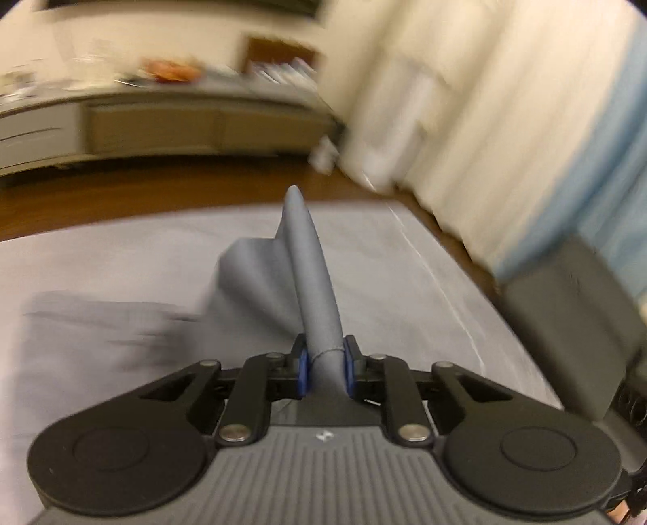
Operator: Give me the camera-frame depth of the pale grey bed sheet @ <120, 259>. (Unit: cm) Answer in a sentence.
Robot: The pale grey bed sheet @ <120, 259> lies at roughly 34.0 cm from the camera.
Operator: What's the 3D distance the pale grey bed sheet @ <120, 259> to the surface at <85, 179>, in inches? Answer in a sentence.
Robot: The distance of the pale grey bed sheet @ <120, 259> from the surface at <85, 179> is about 46.3 in.
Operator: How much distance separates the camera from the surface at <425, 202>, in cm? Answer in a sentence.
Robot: In camera coordinates, the surface at <425, 202> has a depth of 192.1 cm.
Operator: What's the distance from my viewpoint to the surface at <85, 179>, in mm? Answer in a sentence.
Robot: From the lens, the surface at <85, 179> is about 1032 mm away.
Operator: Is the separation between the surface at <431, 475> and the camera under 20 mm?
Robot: No.
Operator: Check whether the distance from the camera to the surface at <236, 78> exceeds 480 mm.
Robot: Yes.
